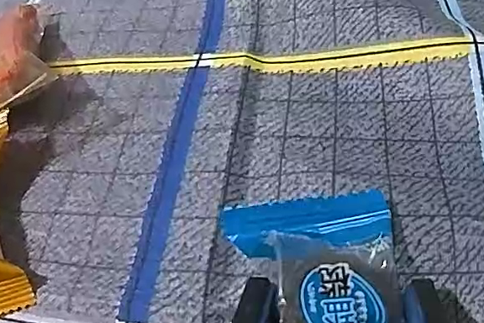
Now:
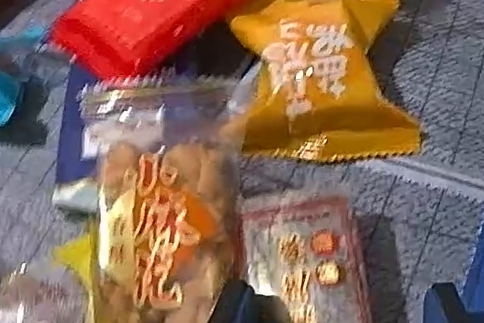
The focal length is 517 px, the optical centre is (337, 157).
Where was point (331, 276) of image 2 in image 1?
out of view
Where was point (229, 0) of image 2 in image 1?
out of view
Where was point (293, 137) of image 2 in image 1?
out of view
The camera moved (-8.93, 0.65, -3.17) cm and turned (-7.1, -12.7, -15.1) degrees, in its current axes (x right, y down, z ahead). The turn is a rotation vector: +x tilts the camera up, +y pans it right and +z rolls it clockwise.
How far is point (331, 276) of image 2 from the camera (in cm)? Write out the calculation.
Match in image 1: out of view, so can't triangulate
Depth ≈ 12.9 cm
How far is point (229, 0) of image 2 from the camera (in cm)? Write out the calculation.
Match in image 1: out of view, so can't triangulate
Depth ≈ 18.5 cm
